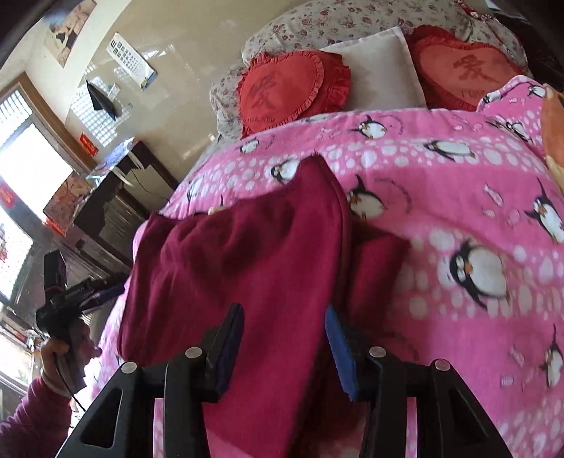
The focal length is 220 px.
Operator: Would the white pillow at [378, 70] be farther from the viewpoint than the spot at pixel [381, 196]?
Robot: yes
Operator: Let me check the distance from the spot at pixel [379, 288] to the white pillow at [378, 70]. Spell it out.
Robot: six hundred eleven millimetres
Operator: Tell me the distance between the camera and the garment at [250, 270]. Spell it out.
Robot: two hundred ten millimetres
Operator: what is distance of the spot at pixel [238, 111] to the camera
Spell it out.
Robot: eight hundred ten millimetres
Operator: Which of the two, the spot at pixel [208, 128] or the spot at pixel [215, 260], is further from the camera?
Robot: the spot at pixel [208, 128]
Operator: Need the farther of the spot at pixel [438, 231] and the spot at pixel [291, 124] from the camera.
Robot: the spot at pixel [291, 124]
